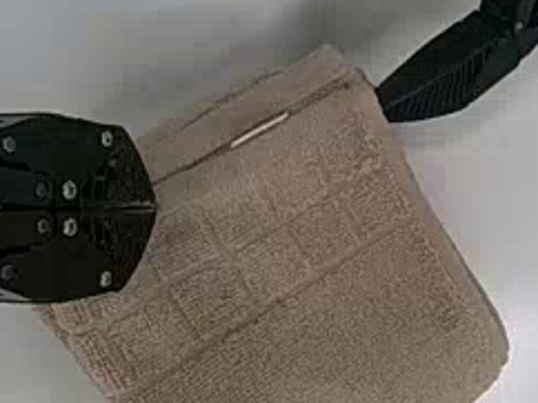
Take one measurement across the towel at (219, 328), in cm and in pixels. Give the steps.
Real span ≈ 17.6 cm
Edge pixels: (102, 393), (432, 211)
Span in the image = √((432 − 102)² + (393 − 211)²) = 377 px
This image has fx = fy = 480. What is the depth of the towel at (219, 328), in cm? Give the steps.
Depth = focal length × real span / span in the image = 480 × 17.6 / 377 = 22.4 cm
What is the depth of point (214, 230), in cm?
22.3
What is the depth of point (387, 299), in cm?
23.9
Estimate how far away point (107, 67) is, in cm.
21.9
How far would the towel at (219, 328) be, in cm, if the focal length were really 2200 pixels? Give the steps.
Depth = focal length × real span / span in the image = 2200 × 17.6 / 377 = 102.7 cm
